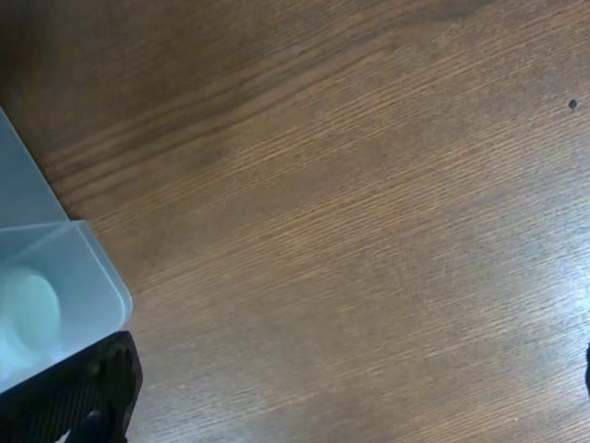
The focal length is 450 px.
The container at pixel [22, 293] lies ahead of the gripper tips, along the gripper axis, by 17.2 centimetres.
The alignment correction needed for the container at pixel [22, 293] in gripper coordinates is 22.6 centimetres to the left and 11.6 centimetres down.
